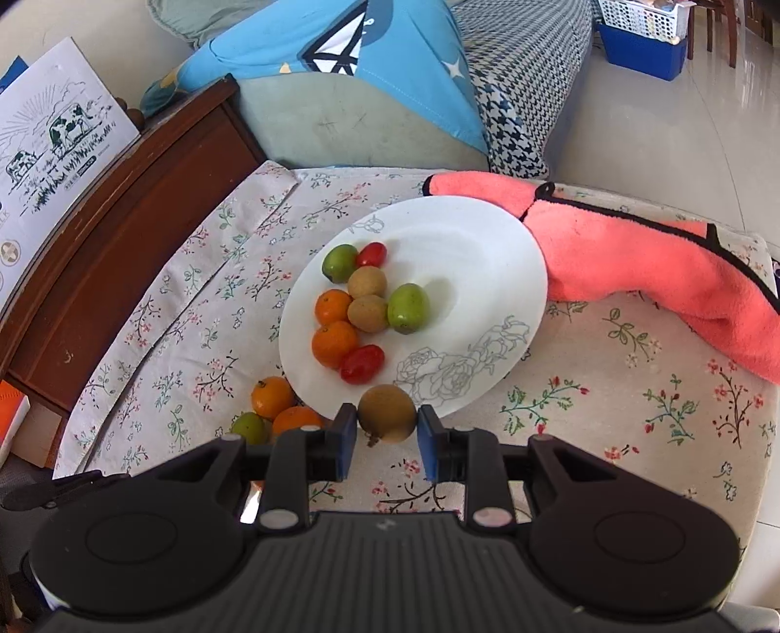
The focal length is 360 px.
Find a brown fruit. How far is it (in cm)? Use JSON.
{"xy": [366, 313], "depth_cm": 24.5}
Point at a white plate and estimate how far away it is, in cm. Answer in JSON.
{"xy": [477, 264], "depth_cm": 25.9}
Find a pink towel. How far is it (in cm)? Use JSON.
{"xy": [597, 251], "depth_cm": 20.3}
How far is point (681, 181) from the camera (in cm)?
62.8
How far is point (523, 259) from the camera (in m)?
0.234
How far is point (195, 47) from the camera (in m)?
0.469
